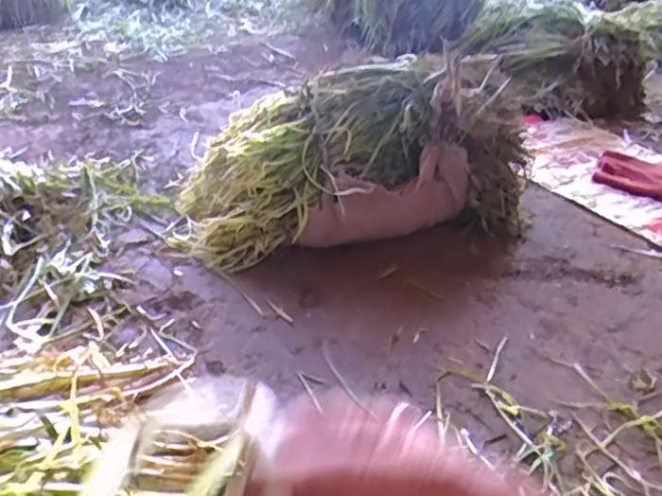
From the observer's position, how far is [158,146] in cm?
192.9

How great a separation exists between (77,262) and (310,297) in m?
0.469

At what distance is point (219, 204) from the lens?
141.8 cm

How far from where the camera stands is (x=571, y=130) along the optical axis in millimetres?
2350

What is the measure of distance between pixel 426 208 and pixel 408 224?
5.3 cm

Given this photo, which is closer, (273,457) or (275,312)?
(273,457)

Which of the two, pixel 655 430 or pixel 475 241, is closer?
pixel 655 430

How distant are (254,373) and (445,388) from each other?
32.6 cm

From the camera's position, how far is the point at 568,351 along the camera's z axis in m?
1.225

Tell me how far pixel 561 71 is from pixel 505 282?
1328 millimetres

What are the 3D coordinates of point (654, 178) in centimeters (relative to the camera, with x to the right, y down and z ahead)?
(95.2, -20.4, 190.2)

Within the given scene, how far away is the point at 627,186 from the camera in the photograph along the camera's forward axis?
72.95 inches

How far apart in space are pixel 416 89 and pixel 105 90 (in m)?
1.362

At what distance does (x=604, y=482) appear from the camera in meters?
0.938

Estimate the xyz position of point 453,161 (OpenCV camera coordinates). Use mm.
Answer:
(274, -194, 1451)

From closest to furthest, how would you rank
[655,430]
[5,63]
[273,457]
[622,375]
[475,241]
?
1. [273,457]
2. [655,430]
3. [622,375]
4. [475,241]
5. [5,63]

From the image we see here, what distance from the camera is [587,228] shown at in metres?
1.669

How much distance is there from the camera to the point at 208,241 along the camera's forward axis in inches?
54.19

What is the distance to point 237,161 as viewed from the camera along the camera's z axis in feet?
4.406

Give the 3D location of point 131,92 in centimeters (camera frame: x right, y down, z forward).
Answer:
(-71.7, -56.1, 233.2)

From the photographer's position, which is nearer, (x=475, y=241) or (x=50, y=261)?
(x=50, y=261)

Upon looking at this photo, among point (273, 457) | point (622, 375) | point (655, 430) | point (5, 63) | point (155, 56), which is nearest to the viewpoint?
point (273, 457)

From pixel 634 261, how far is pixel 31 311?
1.315m
